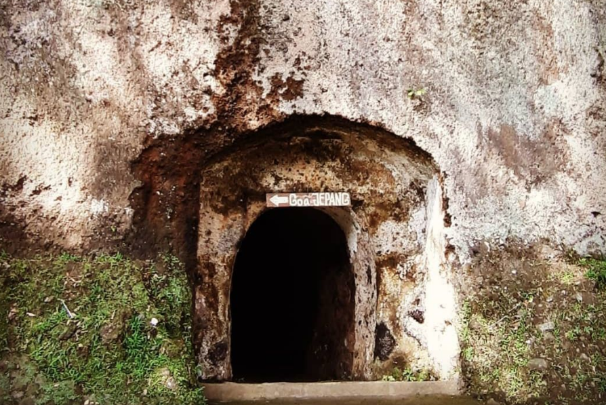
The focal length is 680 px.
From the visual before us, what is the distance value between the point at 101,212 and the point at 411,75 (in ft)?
6.75

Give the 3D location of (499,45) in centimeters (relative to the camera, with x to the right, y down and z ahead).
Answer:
(126, -100, 436)

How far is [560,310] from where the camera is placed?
403 cm

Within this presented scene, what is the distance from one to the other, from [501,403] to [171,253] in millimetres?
2093

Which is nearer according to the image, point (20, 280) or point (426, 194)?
point (20, 280)

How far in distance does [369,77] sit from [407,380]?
1.95 m

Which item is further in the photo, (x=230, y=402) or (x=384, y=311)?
(x=384, y=311)

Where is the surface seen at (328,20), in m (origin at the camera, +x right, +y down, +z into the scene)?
(0.16, -1.13, 4.22)

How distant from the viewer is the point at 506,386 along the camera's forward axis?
12.8 ft

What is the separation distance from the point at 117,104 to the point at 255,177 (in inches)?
43.6

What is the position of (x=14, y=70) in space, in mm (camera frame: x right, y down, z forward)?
(-1664, -762, 3922)

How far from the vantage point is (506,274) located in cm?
414

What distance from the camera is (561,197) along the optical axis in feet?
14.0

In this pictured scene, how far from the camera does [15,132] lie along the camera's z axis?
3.87m

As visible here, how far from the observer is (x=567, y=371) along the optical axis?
387 cm

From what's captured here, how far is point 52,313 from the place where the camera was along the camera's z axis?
11.8 ft

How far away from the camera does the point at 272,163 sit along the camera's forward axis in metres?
4.70

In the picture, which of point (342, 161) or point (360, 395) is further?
point (342, 161)

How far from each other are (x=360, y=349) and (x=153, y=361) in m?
1.94

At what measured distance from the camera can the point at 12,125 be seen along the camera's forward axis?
3.88m

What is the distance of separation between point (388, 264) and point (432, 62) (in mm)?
1409
